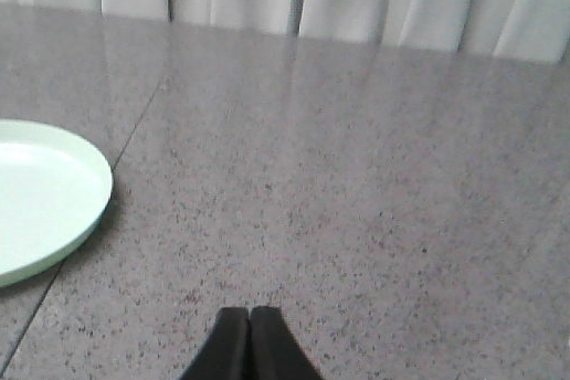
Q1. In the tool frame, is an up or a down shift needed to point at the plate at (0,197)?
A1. Down.

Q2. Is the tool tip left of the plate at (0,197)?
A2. nope

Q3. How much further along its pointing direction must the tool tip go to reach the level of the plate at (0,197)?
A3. Approx. 26.4 centimeters.

